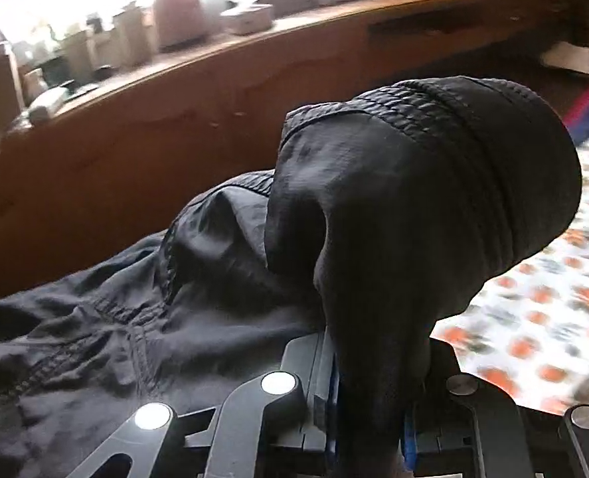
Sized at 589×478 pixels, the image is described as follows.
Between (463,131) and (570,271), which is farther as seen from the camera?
(570,271)

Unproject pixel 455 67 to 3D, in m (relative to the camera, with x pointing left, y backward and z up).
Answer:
(-0.481, -1.097, 0.525)

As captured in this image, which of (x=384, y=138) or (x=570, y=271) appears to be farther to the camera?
(x=570, y=271)

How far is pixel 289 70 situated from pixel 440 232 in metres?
0.86

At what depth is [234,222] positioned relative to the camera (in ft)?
0.60

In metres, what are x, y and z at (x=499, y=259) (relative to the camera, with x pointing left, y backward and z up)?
(-0.045, -0.082, -0.005)

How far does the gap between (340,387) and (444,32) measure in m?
1.22

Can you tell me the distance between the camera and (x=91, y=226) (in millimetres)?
762

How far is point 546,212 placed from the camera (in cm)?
8.2

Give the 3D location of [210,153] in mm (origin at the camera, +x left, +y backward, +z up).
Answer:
(182, -842, 176)

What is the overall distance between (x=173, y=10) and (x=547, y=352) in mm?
1055

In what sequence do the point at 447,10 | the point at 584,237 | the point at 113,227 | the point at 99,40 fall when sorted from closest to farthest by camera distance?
the point at 584,237
the point at 113,227
the point at 99,40
the point at 447,10

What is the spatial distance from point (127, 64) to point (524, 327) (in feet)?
3.28

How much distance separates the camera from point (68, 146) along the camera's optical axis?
68.0 cm

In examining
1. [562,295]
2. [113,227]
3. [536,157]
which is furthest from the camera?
[113,227]

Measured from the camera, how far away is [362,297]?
0.08 metres

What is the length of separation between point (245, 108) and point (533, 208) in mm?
825

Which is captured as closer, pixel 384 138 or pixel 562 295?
pixel 384 138

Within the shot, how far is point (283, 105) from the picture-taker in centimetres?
88.5

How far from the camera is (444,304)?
0.08 meters

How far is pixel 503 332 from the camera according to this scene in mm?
386

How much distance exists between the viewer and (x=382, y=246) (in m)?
0.08

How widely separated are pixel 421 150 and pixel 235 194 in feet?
0.38
